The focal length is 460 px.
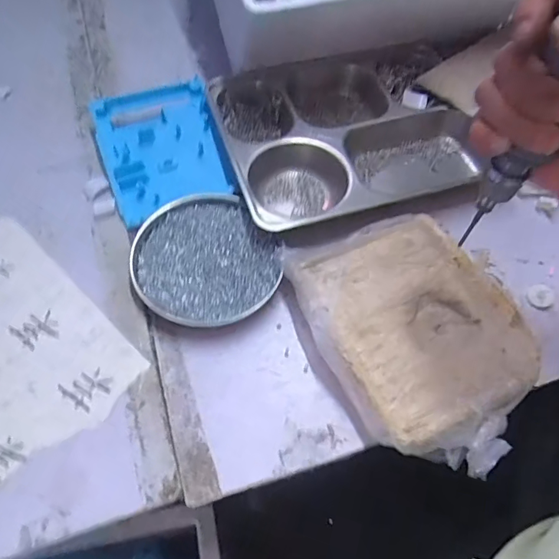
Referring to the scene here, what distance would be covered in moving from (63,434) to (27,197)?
9.83 inches

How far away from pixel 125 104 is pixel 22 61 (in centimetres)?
17.9

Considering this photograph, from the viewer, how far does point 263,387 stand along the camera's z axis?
0.386m

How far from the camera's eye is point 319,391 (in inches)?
15.22

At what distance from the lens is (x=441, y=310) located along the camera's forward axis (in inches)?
16.23

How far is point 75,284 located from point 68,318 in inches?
1.33

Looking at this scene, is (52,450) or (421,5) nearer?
(52,450)

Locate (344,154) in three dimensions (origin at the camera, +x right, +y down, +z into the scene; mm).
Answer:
(66, -127, 474)

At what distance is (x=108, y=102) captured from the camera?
0.508 meters

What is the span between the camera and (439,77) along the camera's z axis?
1.748 ft

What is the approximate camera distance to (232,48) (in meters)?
0.576

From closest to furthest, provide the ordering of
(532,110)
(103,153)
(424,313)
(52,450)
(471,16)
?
(532,110), (52,450), (424,313), (103,153), (471,16)

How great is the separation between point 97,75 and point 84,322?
1.104ft

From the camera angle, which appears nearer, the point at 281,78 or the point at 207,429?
the point at 207,429

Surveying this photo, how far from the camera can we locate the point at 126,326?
40.3 cm

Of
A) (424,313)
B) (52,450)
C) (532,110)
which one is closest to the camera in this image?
(532,110)

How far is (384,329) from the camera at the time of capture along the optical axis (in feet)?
1.273

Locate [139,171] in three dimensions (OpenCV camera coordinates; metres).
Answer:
(-0.145, -0.112, 0.482)

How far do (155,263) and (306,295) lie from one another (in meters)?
0.143

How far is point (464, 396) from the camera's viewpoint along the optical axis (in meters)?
0.357

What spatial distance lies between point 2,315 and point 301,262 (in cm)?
26.2

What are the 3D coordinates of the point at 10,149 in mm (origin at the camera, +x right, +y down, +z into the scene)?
(-290, -140, 500)

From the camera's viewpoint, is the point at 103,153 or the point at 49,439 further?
the point at 103,153
